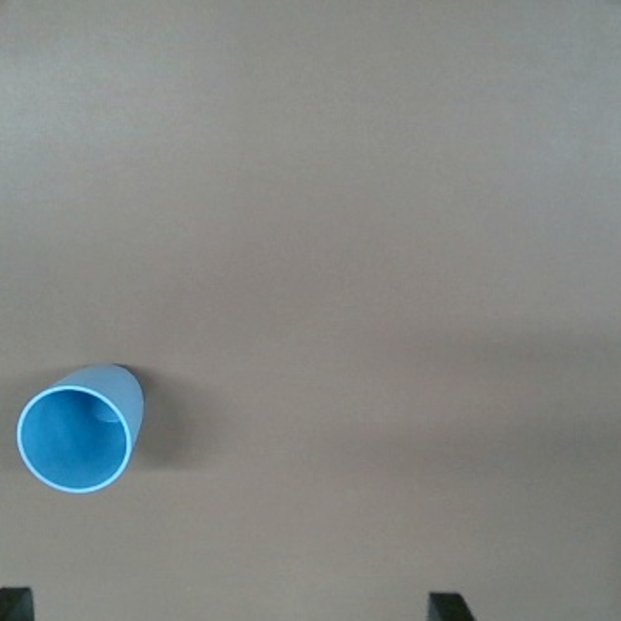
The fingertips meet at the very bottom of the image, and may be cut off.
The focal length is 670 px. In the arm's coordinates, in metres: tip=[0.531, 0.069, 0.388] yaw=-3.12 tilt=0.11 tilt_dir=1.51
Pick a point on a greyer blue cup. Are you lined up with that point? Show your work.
Greyer blue cup: at (78, 429)
Going straight down, the gripper lands at: (267, 327)
Gap right in the image: about -0.153 m
Gap up in the image: about -0.076 m
Image right, in the arm's axes = (cos(yaw), sin(yaw)) = (cos(-3.12), sin(-3.12)) = (-1.000, -0.022)
Image up, in the arm's axes = (-sin(yaw), cos(yaw)) = (0.022, -1.000)
Move = gap right * image right + gap up * image up = -0.153 * (-1.000, -0.022) + (-0.076) * (0.022, -1.000) = (0.151, 0.079) m
Target = tip + move = (0.531, 0.069) + (0.151, 0.079) = (0.682, 0.148) m
Length of the move = sqrt(0.151^2 + 0.079^2) = 0.170 m
Lined up (within 0.02 m)? 0.170 >= 0.02, so no
